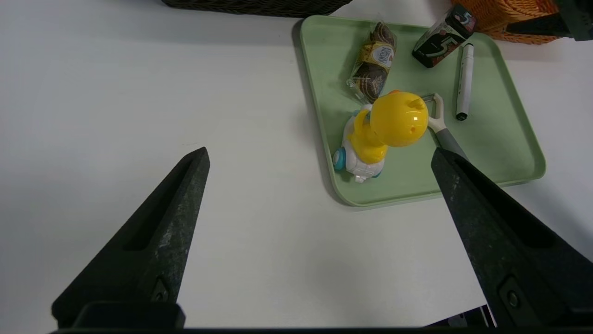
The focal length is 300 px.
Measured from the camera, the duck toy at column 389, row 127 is 27.4 cm away.
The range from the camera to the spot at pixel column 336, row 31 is 42.8 cm.
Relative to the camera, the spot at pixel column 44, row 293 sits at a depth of 24.1 cm.
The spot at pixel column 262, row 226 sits 31.2 cm from the camera.
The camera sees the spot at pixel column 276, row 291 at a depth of 29.7 cm.
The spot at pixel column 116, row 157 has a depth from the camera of 28.8 cm.
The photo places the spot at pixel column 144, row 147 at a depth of 29.9 cm.
